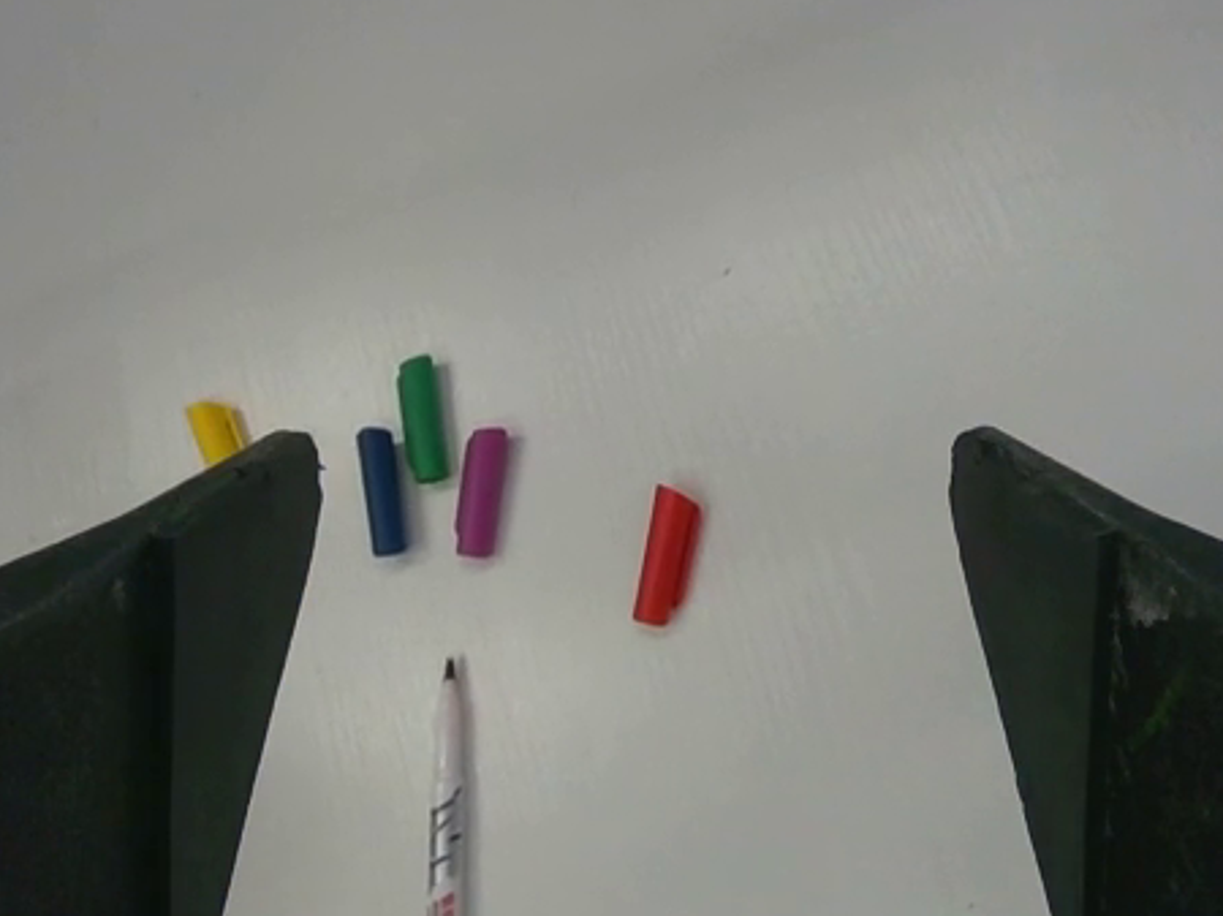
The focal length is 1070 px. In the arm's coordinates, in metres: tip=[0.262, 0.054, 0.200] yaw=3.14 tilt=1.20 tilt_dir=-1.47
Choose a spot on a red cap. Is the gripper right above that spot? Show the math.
Red cap: pixel (672, 528)
Spot straight below the gripper: (799, 562)
Offset right in the image ≈ -0.036 m
Offset up in the image ≈ 0.011 m
Image right, in the arm's axes = (cos(yaw), sin(yaw)) = (cos(3.14), sin(3.14)) = (-1.000, 0.002)
Image up, in the arm's axes = (-sin(yaw), cos(yaw)) = (-0.002, -1.000)
Move = offset right · image right + offset up · image up = -0.036 · (-1.000, 0.002) + 0.011 · (-0.002, -1.000) = (0.036, -0.011) m
Goal = tip + move = (0.262, 0.054) + (0.036, -0.011) = (0.298, 0.043) m
Length of the move = √(0.036² + (-0.011)²) = 0.038 m
Lined up (within 0.02 m)? 0.038 ≥ 0.02, so no
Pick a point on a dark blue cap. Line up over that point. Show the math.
Dark blue cap: pixel (379, 455)
Spot straight below the gripper: (799, 562)
Offset right in the image ≈ -0.134 m
Offset up in the image ≈ 0.038 m
Image right, in the arm's axes = (cos(yaw), sin(yaw)) = (cos(3.14), sin(3.14)) = (-1.000, 0.002)
Image up, in the arm's axes = (-sin(yaw), cos(yaw)) = (-0.002, -1.000)
Move = offset right · image right + offset up · image up = -0.134 · (-1.000, 0.002) + 0.038 · (-0.002, -1.000) = (0.134, -0.038) m
Goal = tip + move = (0.262, 0.054) + (0.134, -0.038) = (0.396, 0.016) m
Length of the move = √(0.134² + (-0.038)²) = 0.139 m
Lined up before the move (within 0.02 m)? 0.139 ≥ 0.02, so no
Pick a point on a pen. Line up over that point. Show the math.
Pen: pixel (449, 713)
Spot straight below the gripper: (799, 562)
Offset right in the image ≈ -0.110 m
Offset up in the image ≈ -0.043 m
Image right, in the arm's axes = (cos(yaw), sin(yaw)) = (cos(3.14), sin(3.14)) = (-1.000, 0.002)
Image up, in the arm's axes = (-sin(yaw), cos(yaw)) = (-0.002, -1.000)
Move = offset right · image right + offset up · image up = -0.110 · (-1.000, 0.002) + (-0.043) · (-0.002, -1.000) = (0.110, 0.043) m
Goal = tip + move = (0.262, 0.054) + (0.110, 0.043) = (0.372, 0.097) m
Length of the move = √(0.110² + 0.043²) = 0.118 m
Lined up before the move (within 0.02 m)? 0.118 ≥ 0.02, so no
